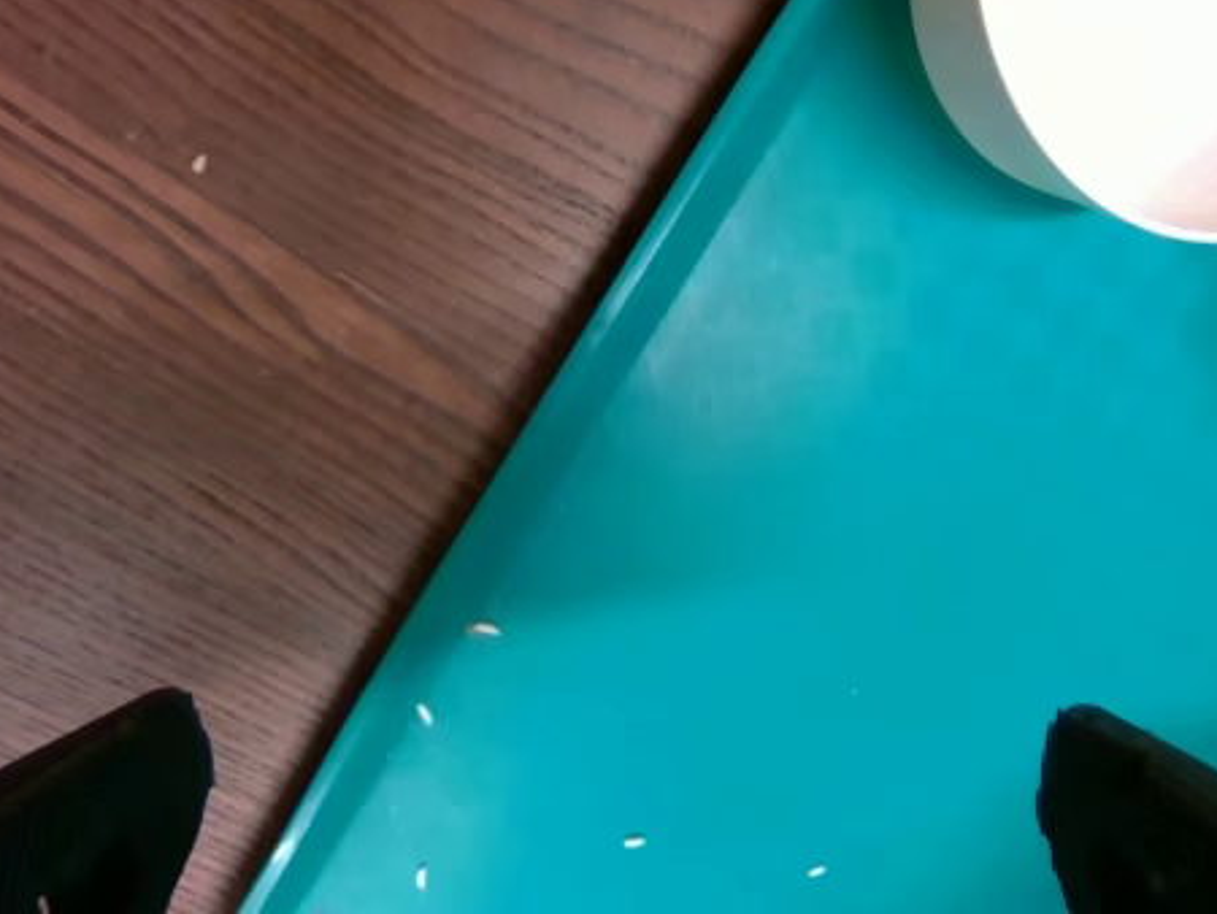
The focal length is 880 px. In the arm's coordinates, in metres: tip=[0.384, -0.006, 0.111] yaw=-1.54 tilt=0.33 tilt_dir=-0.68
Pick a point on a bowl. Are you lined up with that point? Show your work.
Bowl: pixel (1199, 85)
Spot straight below the gripper: (517, 478)
Error right in the picture ≈ 0.162 m
Error up in the picture ≈ 0.091 m
Picture right, in the arm's axes = (cos(yaw), sin(yaw)) = (cos(-1.54), sin(-1.54)) = (0.031, -1.000)
Picture up, in the arm's axes = (-sin(yaw), cos(yaw)) = (1.000, 0.031)
Move = error right * picture right + error up * picture up = 0.162 * (0.031, -1.000) + 0.091 * (1.000, 0.031) = (0.096, -0.159) m
Target = tip + move = (0.384, -0.006) + (0.096, -0.159) = (0.480, -0.165) m
Length of the move = sqrt(0.096^2 + (-0.159)^2) = 0.186 m
Lined up (within 0.02 m)? 0.186 >= 0.02, so no
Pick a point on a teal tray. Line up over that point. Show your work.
Teal tray: pixel (939, 482)
Spot straight below the gripper: (517, 478)
Error right in the picture ≈ 0.109 m
Error up in the picture ≈ -0.006 m
Picture right, in the arm's axes = (cos(yaw), sin(yaw)) = (cos(-1.54), sin(-1.54)) = (0.031, -1.000)
Picture up, in the arm's axes = (-sin(yaw), cos(yaw)) = (1.000, 0.031)
Move = error right * picture right + error up * picture up = 0.109 * (0.031, -1.000) + (-0.006) * (1.000, 0.031) = (-0.003, -0.109) m
Target = tip + move = (0.384, -0.006) + (-0.003, -0.109) = (0.381, -0.115) m
Length of the move = sqrt((-0.003)^2 + (-0.109)^2) = 0.109 m
Already lined up (within 0.02 m)? 0.109 >= 0.02, so no
